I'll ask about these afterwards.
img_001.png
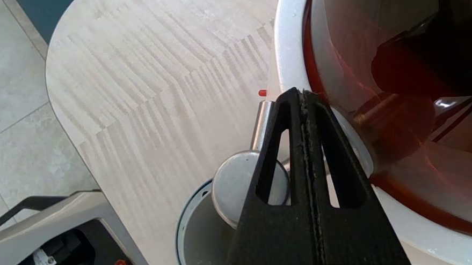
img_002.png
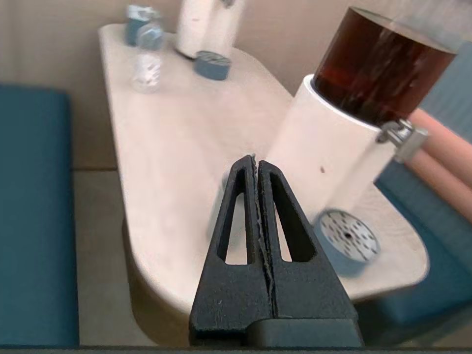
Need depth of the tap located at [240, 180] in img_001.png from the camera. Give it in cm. Looks like 11.8 centimeters.
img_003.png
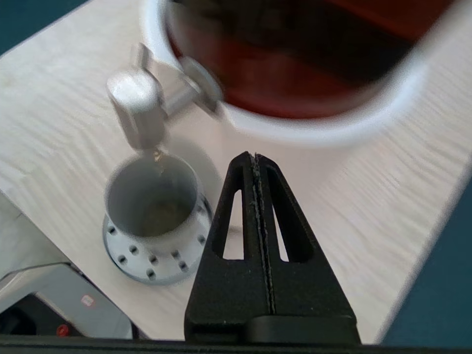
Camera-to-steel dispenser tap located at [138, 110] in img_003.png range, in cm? Roughly 14.7 centimeters.
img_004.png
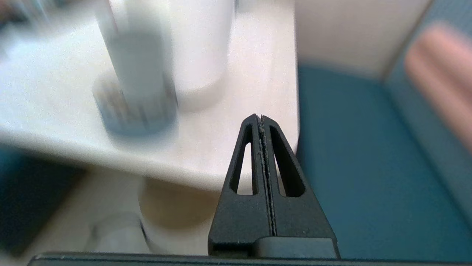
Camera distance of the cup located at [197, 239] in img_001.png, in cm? It's 21.8 centimeters away.
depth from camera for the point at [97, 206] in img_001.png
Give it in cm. Around 92.1 centimeters.
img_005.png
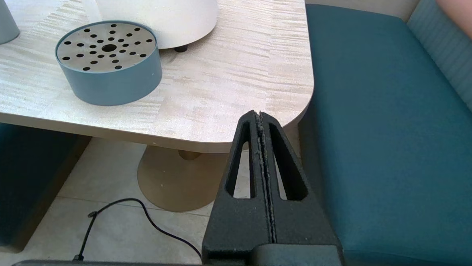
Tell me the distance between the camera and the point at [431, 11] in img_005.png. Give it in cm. Looks like 105.7 centimeters.
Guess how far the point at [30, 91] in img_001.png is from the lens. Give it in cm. I'd estimate 130.0 centimeters.
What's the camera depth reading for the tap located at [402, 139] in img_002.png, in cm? I'd say 51.7 centimeters.
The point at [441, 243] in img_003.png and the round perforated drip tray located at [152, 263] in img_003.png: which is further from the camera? That would be the point at [441, 243] in img_003.png.
